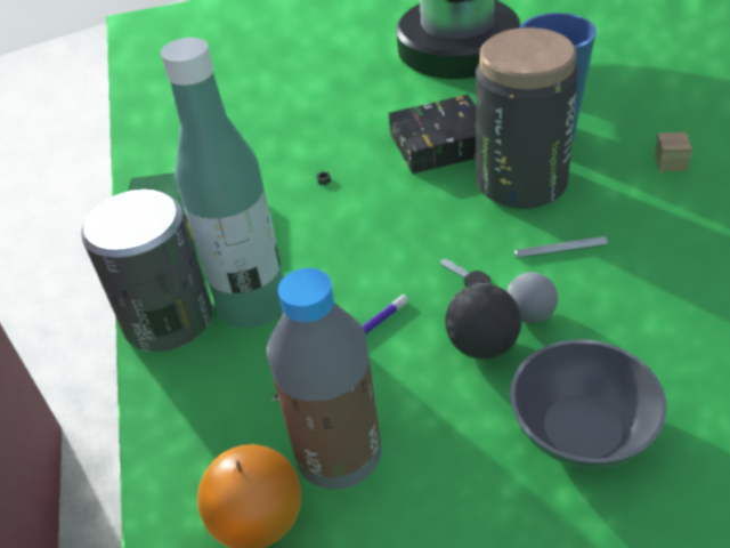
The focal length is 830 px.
From where the picture was taken, the box at pixel <436, 133> is about 795 millimetres away.
The segment joining the ball at pixel <483, 321> and the point at <610, 34> has a length of 525 millimetres.
Taking depth into account, the can at pixel <148, 270> and the box at pixel <436, 133> are 327 millimetres apart.
As the crow flies, the point at <163, 204> to the key at pixel <467, 275> is 249 millimetres.
